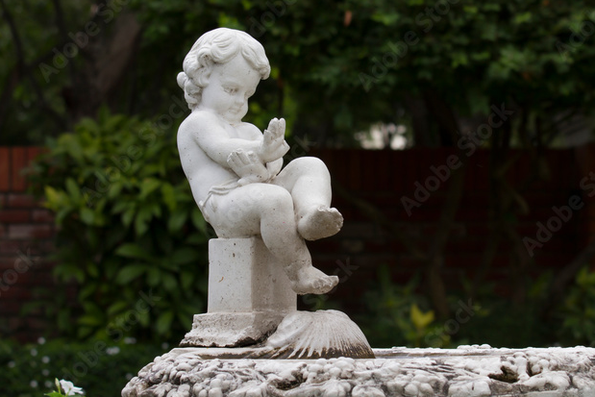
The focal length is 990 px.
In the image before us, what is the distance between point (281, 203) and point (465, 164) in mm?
4110

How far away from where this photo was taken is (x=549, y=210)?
775cm

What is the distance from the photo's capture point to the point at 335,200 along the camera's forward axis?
7503 millimetres

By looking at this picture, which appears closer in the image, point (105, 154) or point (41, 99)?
point (105, 154)

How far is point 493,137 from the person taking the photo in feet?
23.2

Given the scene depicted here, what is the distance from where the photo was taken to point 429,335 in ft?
19.5

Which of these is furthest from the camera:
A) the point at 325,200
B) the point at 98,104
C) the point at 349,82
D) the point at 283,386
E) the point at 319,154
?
the point at 98,104

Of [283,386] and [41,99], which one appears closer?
[283,386]

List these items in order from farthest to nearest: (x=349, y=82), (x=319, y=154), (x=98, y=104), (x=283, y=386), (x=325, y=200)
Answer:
(x=98, y=104) > (x=319, y=154) > (x=349, y=82) > (x=325, y=200) > (x=283, y=386)

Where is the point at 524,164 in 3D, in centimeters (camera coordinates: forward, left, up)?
(780, -181, 27)

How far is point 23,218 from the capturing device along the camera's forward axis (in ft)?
24.6

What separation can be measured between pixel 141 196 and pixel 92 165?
0.62m

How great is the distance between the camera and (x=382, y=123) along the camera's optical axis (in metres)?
13.2

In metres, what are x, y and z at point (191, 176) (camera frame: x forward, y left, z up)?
(3.29, 0.35, 0.07)

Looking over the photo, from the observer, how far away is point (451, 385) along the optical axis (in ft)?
8.18

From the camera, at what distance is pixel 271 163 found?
3.20 metres

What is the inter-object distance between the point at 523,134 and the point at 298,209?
4311mm

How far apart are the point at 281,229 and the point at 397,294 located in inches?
167

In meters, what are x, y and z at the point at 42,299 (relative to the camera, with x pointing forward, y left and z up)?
(7.37, 1.86, -0.74)

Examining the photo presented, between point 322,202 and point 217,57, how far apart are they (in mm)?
616

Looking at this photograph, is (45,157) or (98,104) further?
(98,104)

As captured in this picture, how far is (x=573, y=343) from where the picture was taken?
6597 millimetres

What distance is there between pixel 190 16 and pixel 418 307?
2.57 m
